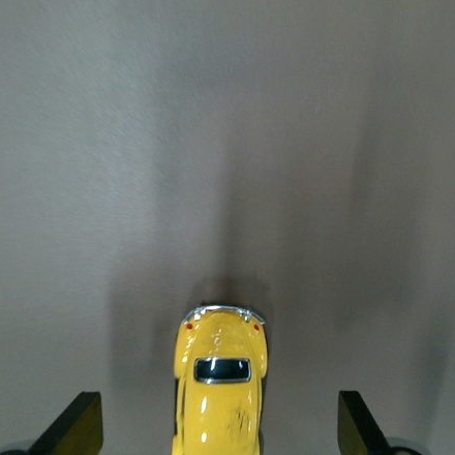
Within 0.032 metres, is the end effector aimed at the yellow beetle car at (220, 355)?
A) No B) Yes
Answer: B
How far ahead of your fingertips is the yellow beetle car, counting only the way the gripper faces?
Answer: 0.013 metres
